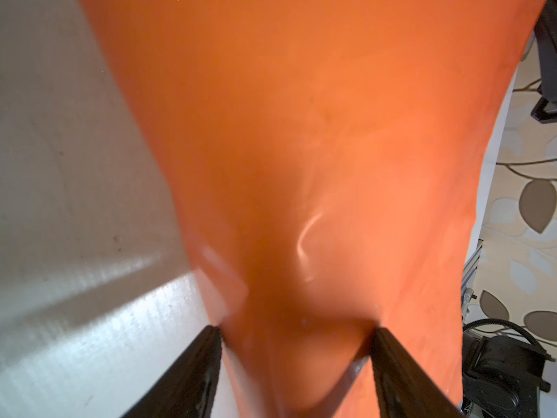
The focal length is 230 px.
The point at (75, 327) and the point at (169, 342) differ in depth, and the closer of them is the point at (75, 327).
Measured in 3D, the distance from the point at (111, 80) to the point at (75, 327) is 89 mm.
For the point at (398, 338) versus the point at (534, 163), closer to the camera is the point at (398, 338).
For the point at (541, 258) versus the point at (111, 80), closer to the camera is the point at (111, 80).
The distance of the point at (541, 258) from the point at (169, 342) is about 739 mm.
